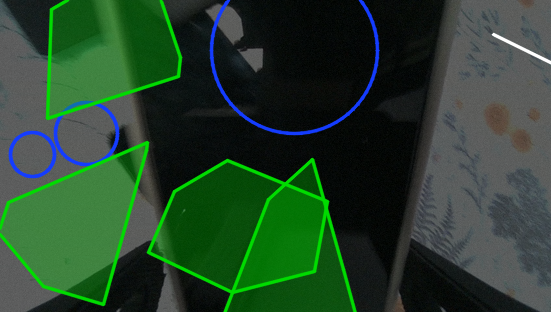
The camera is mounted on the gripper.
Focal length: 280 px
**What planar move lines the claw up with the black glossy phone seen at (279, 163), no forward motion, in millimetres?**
left by 1 / up by 31

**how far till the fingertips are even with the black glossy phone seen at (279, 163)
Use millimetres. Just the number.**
11

